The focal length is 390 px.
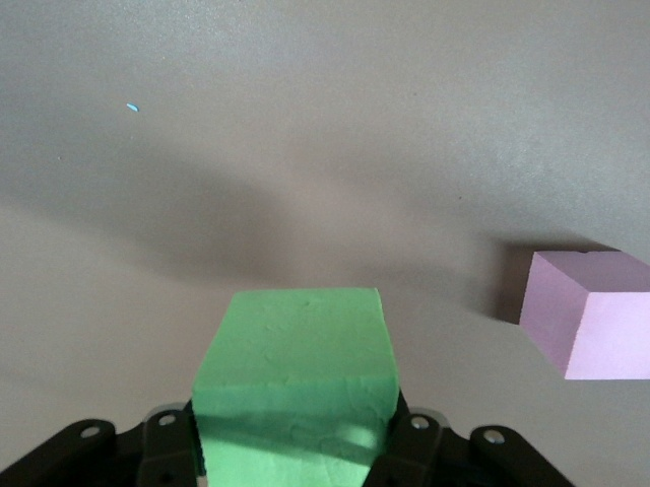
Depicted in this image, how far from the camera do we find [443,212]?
25.6 cm

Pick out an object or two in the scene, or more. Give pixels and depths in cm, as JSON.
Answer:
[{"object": "green block", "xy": [295, 381], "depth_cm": 11.1}]

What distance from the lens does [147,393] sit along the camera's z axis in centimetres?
31.4

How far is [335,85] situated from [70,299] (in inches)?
9.39

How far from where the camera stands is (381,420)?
4.55 inches

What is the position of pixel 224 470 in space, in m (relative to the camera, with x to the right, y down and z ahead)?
(-0.031, 0.067, 0.118)

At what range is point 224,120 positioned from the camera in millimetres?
236

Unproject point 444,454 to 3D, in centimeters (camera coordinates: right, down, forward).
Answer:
(3.2, 5.6, 10.6)

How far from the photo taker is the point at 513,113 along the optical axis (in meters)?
0.233

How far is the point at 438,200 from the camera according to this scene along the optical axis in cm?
25.4

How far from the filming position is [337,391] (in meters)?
0.112

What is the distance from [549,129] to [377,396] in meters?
0.207

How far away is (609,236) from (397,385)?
0.754 feet

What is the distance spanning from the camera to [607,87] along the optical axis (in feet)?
0.747

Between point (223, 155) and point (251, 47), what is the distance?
64 millimetres

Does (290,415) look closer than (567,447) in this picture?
Yes
